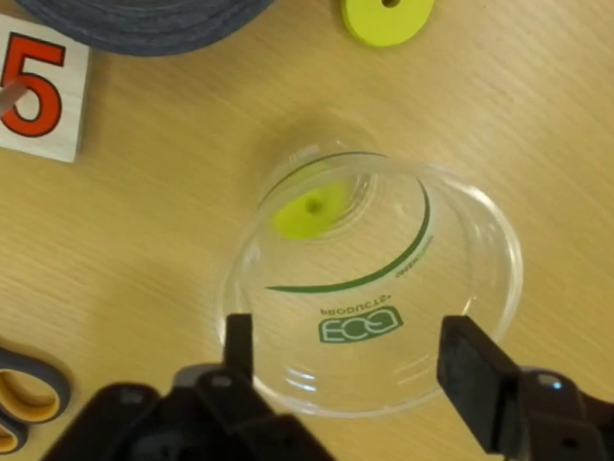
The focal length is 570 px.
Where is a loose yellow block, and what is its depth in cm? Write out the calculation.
Pixel: (383, 27)
Edge pixels: (342, 17), (429, 17)
Apparent span = 429 - 342 = 87 px
True span ~ 3.4 cm
Distance from the camera = focal length * true span / apparent span = 570 * 3.4 / 87 = 22.3 cm
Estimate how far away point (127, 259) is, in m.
0.287
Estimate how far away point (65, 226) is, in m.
0.277
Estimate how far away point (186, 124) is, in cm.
25.3
